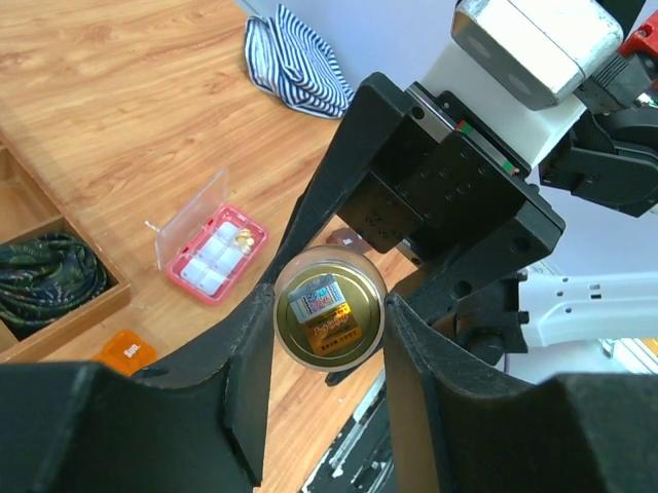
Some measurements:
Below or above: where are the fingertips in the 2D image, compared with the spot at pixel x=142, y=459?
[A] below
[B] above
B

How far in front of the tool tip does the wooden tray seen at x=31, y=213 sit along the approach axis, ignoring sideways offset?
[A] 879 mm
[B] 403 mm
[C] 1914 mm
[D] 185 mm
D

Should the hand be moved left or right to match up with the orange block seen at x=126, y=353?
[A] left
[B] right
A

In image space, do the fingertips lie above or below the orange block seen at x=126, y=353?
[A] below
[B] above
B

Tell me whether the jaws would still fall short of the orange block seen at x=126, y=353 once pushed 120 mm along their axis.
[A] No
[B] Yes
A

